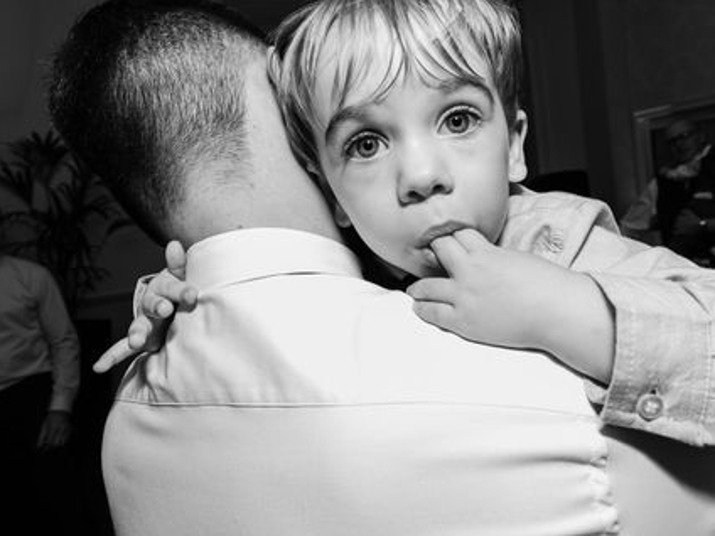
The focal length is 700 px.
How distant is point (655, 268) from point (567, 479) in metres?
0.27

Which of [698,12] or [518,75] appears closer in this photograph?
[518,75]

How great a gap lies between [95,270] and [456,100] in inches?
221

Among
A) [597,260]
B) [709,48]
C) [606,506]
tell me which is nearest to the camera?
[606,506]

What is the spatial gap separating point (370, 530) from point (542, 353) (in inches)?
7.9

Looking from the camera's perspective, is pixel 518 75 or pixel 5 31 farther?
pixel 5 31

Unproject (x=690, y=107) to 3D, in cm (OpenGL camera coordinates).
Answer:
(298, 144, -614)

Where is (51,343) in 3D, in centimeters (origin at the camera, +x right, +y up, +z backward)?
(-145, -35, -338)

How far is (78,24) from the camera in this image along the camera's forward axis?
884 millimetres

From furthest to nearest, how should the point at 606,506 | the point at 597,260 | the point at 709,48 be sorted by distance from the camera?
the point at 709,48 > the point at 597,260 > the point at 606,506

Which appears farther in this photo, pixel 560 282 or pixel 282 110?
pixel 282 110

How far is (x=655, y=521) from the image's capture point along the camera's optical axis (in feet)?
1.81

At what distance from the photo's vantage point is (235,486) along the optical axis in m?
0.62

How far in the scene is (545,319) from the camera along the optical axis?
0.57 m

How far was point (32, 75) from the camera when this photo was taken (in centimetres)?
615

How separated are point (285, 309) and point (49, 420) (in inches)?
116

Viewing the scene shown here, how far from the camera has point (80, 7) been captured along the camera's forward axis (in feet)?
20.2

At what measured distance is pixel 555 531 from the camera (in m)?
0.54

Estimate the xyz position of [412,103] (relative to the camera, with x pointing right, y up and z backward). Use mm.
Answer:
(56, 169, -711)

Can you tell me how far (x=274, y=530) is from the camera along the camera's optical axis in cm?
60

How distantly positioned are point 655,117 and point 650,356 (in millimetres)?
6792

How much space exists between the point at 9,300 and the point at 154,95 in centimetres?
291

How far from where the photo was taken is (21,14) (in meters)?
6.04
